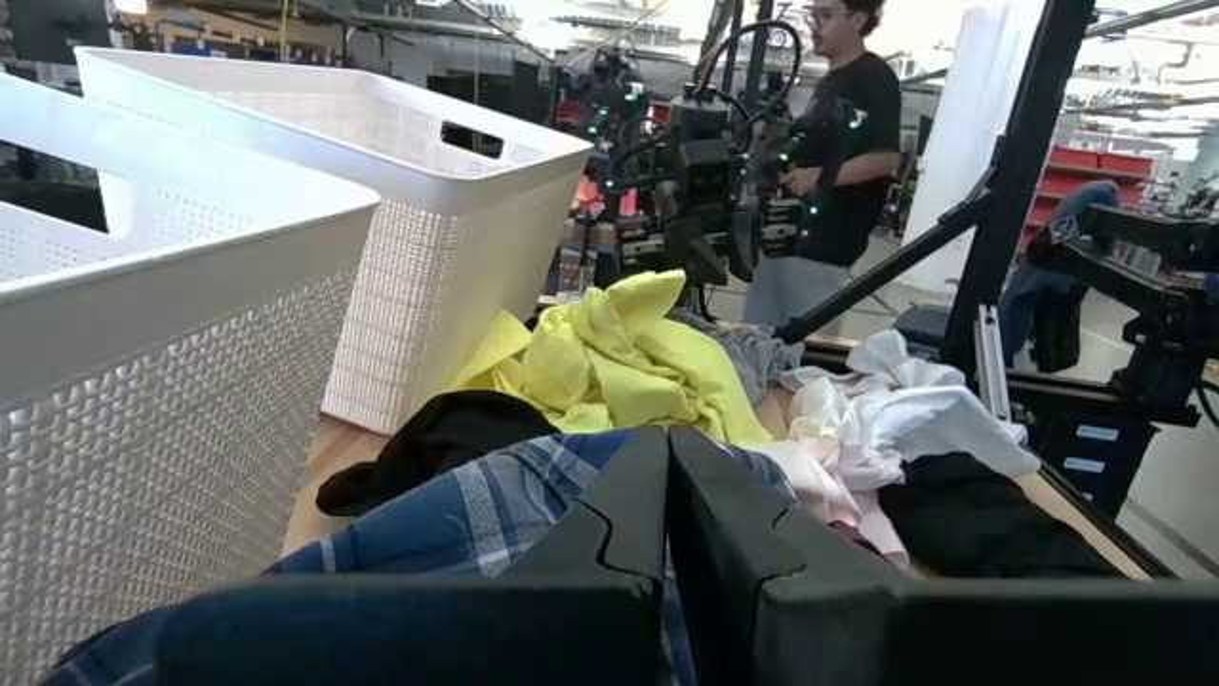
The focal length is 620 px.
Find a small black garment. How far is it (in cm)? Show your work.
Pixel: (471, 422)
Edges: (320, 488), (525, 402)
Size in the image = sqrt((525 - 320)^2 + (488 - 402)^2) = 222 px
True size ≈ 14.0 cm
Distance = focal length * true size / size in the image = 620 * 14.0 / 222 = 39.1 cm
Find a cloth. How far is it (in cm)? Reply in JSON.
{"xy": [616, 370], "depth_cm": 47.2}
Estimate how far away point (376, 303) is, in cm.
43.2
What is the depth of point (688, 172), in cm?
57.0
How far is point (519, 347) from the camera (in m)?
0.54
